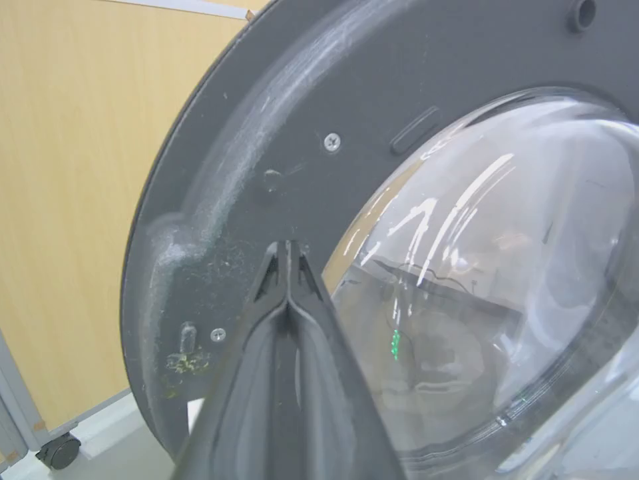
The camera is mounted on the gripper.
checking depth order, the spot at (160, 105) or the spot at (55, 27) nearer the camera?
The spot at (55, 27)
Give me the depth of the spot at (14, 145). Roughly is fine.
18 inches
Length of the straight line joining the spot at (160, 105) and the spot at (46, 370)? Roughly is fine.
22 inches
